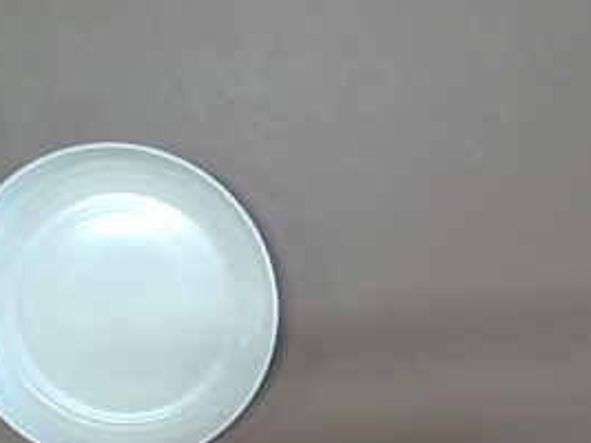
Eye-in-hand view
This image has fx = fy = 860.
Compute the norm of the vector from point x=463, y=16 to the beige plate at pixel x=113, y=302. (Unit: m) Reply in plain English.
Somewhere around 0.277 metres.
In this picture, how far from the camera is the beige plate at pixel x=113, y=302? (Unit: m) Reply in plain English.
It's roughly 0.540 metres from the lens.
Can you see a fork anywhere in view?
No, there's no fork.
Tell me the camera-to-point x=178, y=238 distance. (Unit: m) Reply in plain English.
About 0.536 metres.
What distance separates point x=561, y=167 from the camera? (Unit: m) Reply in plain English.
Approximately 0.530 metres.
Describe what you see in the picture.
A pale, glossy round plate sits on a plain brownish-grey surface, partly cut off at the edge of the view.
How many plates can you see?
Just one.
